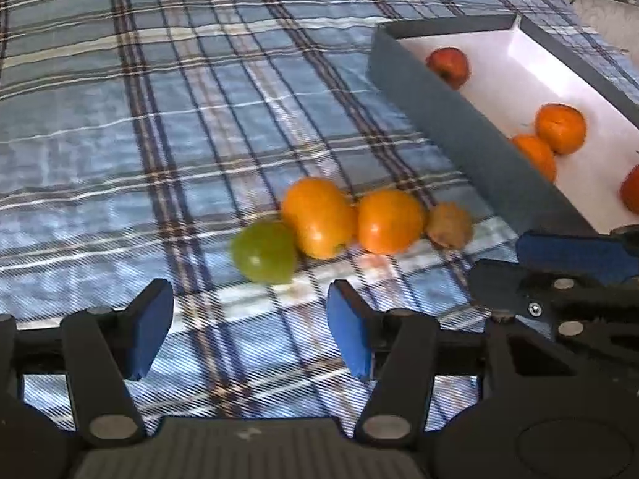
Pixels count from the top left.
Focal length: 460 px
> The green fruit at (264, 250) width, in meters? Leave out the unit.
0.027
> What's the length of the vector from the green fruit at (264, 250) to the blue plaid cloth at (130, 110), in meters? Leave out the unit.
0.133
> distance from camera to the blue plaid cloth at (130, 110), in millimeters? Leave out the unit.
271
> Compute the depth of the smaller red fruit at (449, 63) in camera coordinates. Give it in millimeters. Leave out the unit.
287
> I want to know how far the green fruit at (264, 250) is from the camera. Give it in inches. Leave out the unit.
7.5
